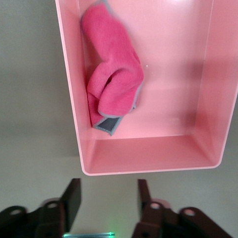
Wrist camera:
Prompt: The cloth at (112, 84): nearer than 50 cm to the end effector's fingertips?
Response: Yes

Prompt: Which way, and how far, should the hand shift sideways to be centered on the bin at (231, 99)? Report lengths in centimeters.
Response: 17.8 cm right

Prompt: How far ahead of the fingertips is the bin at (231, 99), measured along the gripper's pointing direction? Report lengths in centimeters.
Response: 13.7 cm

